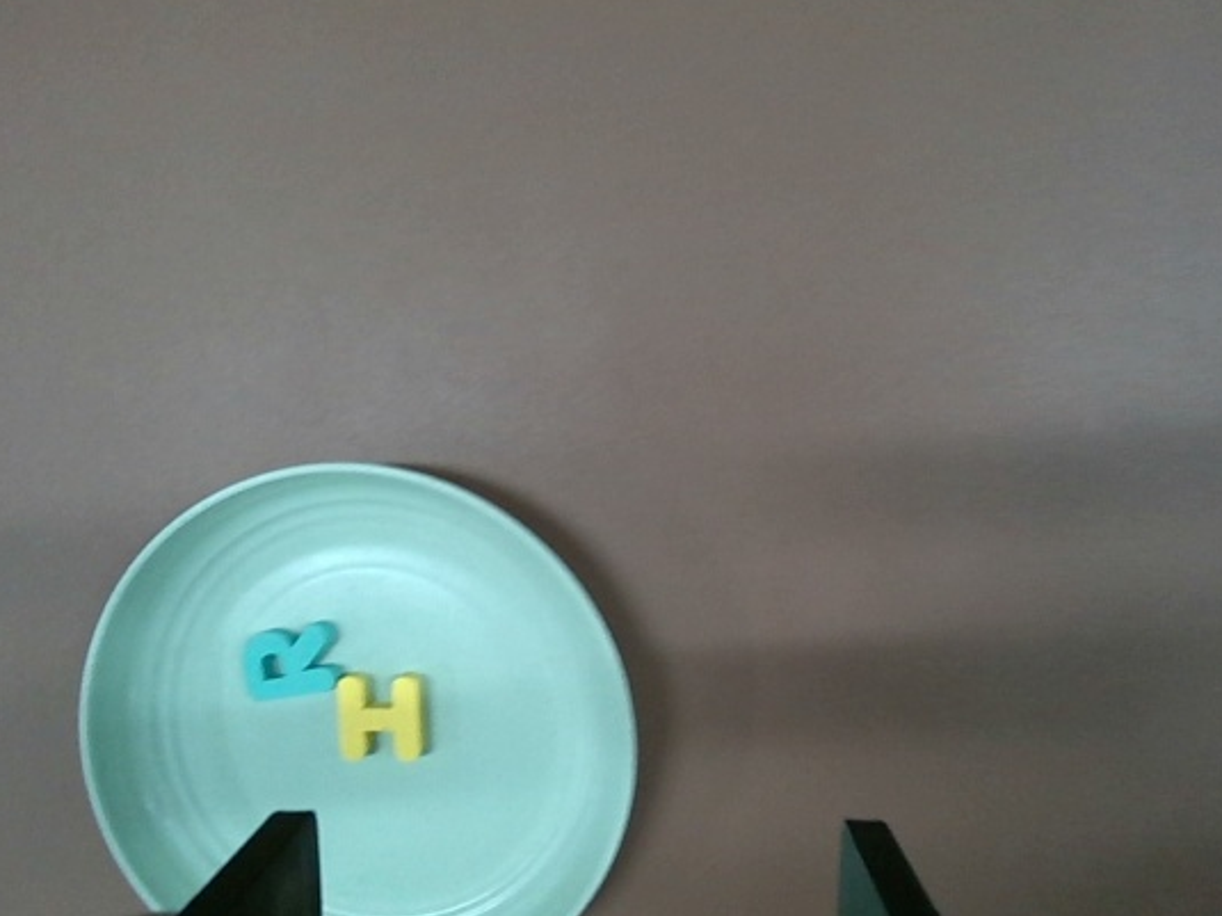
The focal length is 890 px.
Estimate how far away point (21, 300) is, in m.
0.33
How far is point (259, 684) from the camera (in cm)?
32.5
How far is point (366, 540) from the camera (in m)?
0.32
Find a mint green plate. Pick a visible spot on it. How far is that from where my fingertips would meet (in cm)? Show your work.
Where the fingertips would meet: pixel (582, 863), depth ≈ 16.4 cm
Mint green plate: pixel (464, 855), depth ≈ 33.3 cm
Ahead = object depth - fingertip depth = 33.3 - 16.4 = 16.9 cm
Right of the fingertips ≈ -5.5 cm
Down from the fingertips ≈ 6.1 cm
Straight-line distance = √(ahead² + right² + down²) = √(16.9² + (-5.5)² + 6.1²) = 18.8 cm
